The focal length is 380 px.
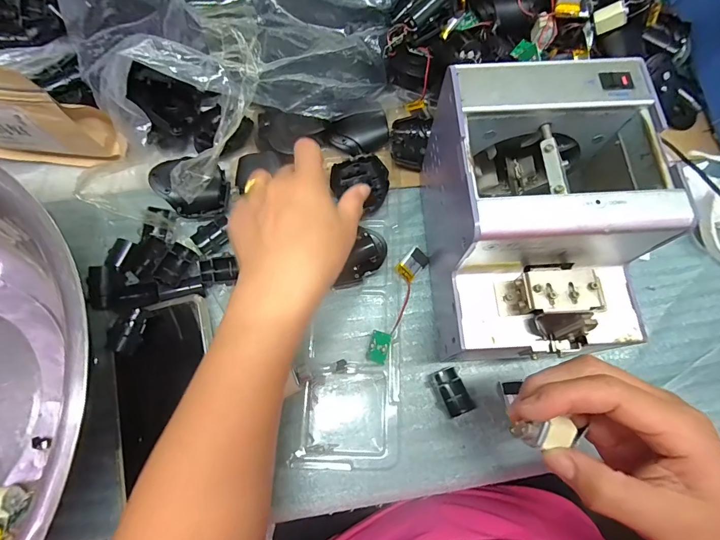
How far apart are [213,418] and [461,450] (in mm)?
198

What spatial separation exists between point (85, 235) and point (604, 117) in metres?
0.445

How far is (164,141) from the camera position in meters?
0.384

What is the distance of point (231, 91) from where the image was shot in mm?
283

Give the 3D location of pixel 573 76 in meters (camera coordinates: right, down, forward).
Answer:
(0.137, -0.124, 0.246)

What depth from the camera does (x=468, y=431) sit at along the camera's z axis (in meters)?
0.313

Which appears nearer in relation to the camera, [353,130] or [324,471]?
[324,471]

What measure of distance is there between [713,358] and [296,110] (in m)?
0.414

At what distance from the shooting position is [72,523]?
0.954 ft

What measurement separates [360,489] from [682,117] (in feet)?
1.529

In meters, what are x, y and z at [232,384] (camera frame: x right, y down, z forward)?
(-0.073, 0.065, 0.220)

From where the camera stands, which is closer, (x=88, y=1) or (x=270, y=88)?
(x=270, y=88)

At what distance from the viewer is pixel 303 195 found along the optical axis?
264mm

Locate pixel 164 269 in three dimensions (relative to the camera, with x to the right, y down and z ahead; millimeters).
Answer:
(-171, -1, 336)

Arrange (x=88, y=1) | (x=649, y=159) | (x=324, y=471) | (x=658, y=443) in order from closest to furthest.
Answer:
(x=658, y=443)
(x=649, y=159)
(x=324, y=471)
(x=88, y=1)

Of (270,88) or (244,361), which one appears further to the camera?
(270,88)

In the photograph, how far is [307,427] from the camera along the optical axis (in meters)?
0.315

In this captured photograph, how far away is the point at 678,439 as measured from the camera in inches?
7.37

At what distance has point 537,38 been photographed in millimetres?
348

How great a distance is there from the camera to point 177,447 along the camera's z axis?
213 millimetres

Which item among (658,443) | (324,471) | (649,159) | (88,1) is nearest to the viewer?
(658,443)

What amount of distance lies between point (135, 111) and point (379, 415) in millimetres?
317

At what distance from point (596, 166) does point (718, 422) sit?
23.7 centimetres
